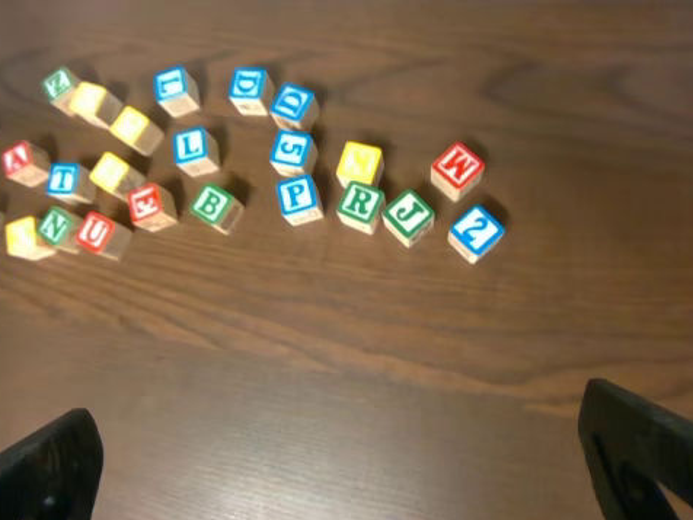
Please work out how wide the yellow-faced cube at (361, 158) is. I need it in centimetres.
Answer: 3.5 centimetres
